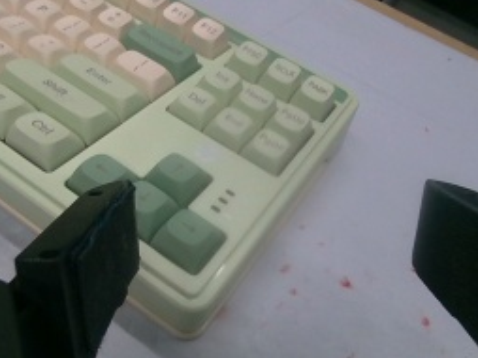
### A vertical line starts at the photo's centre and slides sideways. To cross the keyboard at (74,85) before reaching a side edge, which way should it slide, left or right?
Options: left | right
left

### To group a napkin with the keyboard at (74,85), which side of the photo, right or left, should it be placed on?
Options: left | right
left

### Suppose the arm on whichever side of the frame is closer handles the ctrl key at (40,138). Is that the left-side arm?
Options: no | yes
yes

